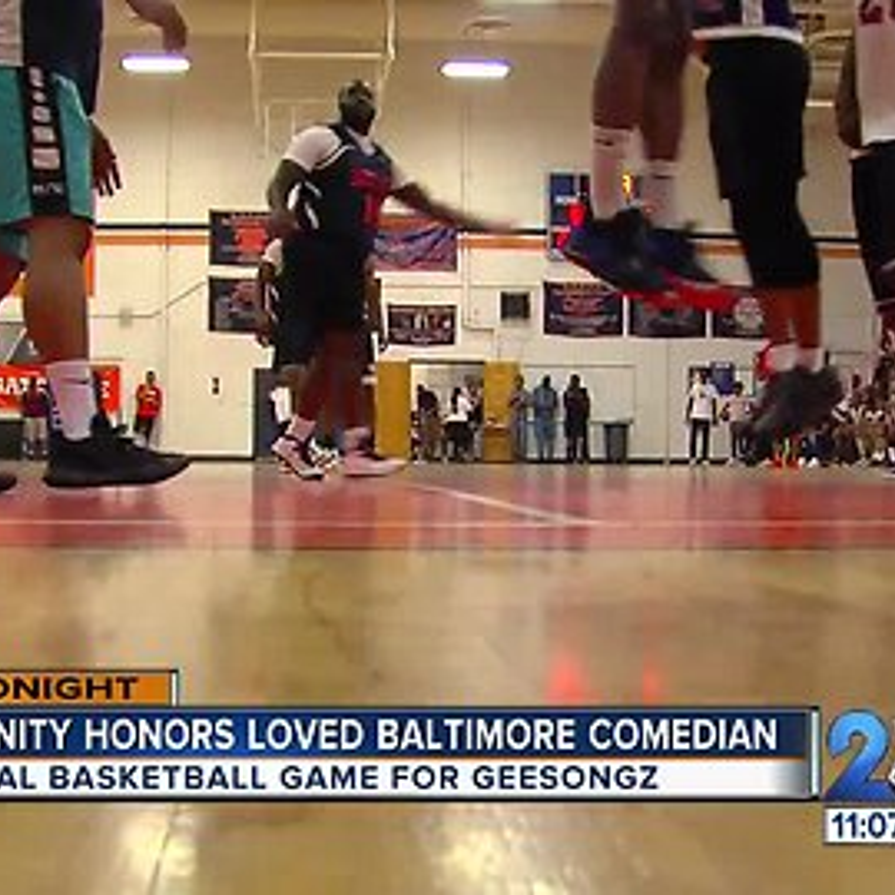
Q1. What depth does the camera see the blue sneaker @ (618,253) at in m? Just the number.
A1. 3.93

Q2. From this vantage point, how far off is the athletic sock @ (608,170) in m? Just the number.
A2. 4.00

